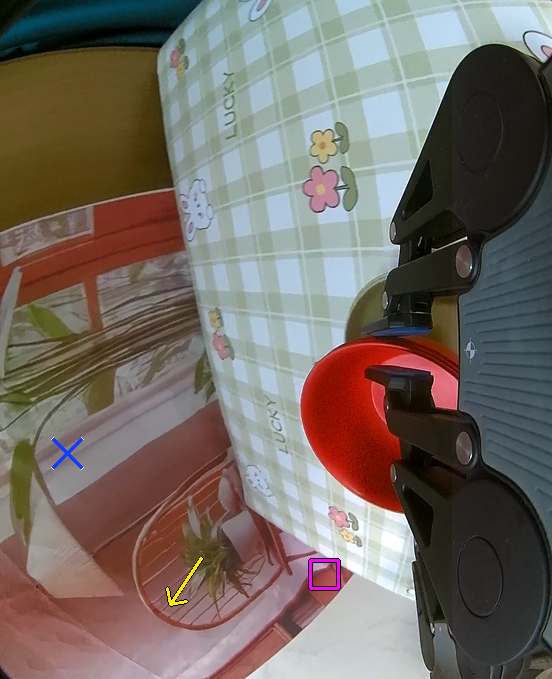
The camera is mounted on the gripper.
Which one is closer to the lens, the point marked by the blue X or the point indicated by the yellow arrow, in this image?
The point marked by the blue X, by the look of it.
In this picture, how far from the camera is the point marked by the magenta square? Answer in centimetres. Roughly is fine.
The depth is 84 cm.
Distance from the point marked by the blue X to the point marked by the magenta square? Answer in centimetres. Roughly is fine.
85 cm
